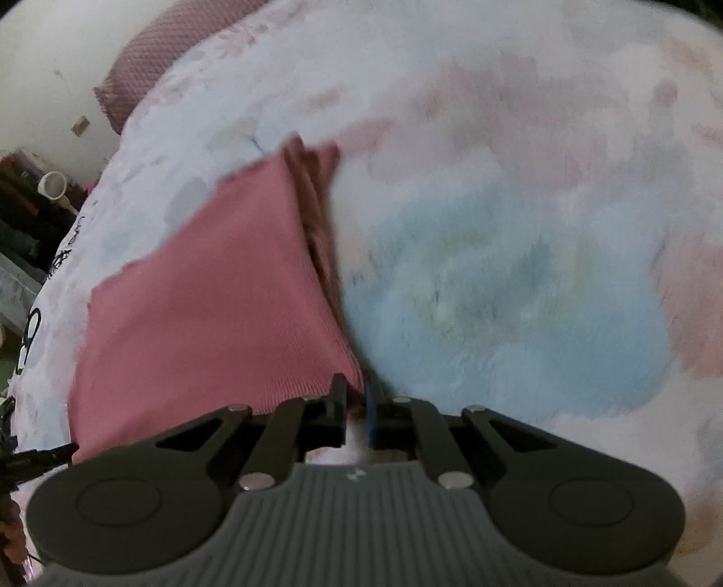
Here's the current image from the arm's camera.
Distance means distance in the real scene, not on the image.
Straight-line distance, pixel column 137, row 82 to pixel column 268, row 239: 2142 millimeters.
Between pixel column 358, row 155 and pixel column 137, row 82, the one that comes first in depth is pixel column 358, row 155.
Relative to pixel column 584, row 273, pixel column 268, row 239 is further back by 103 millimeters.
In camera coordinates, pixel column 436, row 181 has a depth of 208 millimeters.
Pixel column 95, row 370 has a depth from the camera of 249 millimeters.
In the real scene, pixel column 436, row 181 and pixel column 269, row 355 are separated by 149 millimeters, point to point.
